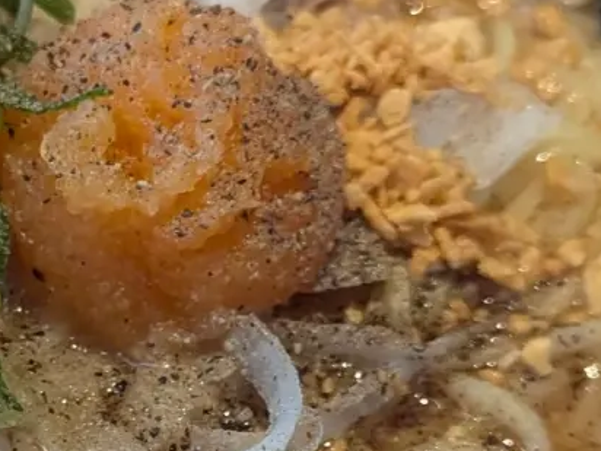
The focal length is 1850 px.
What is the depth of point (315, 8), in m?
0.257
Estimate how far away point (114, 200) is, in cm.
21.2
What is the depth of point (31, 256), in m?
0.220
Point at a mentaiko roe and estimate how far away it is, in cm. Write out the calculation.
Pixel: (167, 174)
Endpoints: (10, 219), (334, 124)
Size in the image = sqrt((334 - 10)**2 + (219 - 124)**2) = 338 px
Real size ~ 4.0 cm
Distance = focal length * real size / size in the image = 1850 * 4.0 / 338 = 21.9 cm
